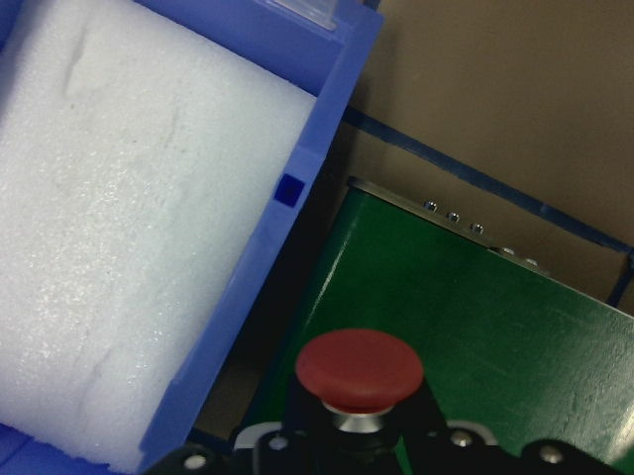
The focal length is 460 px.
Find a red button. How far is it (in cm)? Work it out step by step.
Position in the image: (360, 370)
Edges: (295, 367), (422, 373)
Apparent span = sqrt((422 - 295)**2 + (373 - 367)**2) = 127 px
True span ~ 4.1 cm
Distance from the camera = focal length * true span / apparent span = 460 * 4.1 / 127 = 14.9 cm
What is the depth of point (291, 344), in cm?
24.0
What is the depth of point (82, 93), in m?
0.26
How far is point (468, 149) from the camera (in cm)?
30.8
